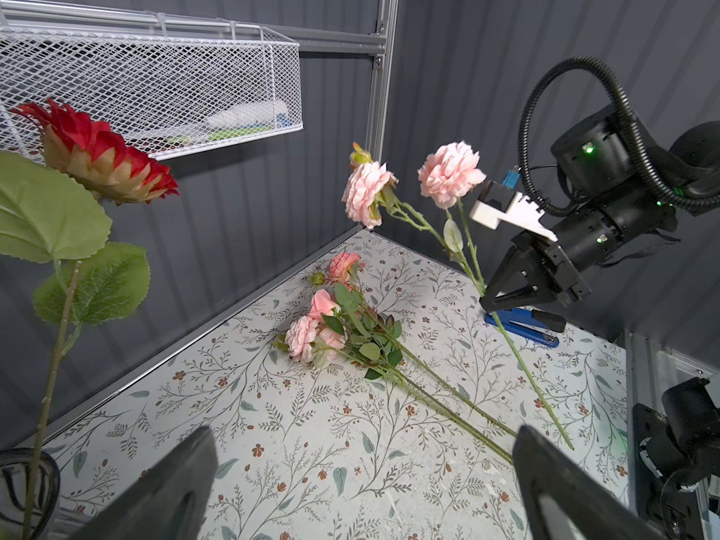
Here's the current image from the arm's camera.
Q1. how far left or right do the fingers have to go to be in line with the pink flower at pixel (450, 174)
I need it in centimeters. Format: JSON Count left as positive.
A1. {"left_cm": -9.9}

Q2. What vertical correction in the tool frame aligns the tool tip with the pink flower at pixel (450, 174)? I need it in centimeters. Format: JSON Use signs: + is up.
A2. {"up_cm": 2.2}

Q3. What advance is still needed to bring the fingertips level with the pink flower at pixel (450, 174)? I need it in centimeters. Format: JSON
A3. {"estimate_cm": 28.8}

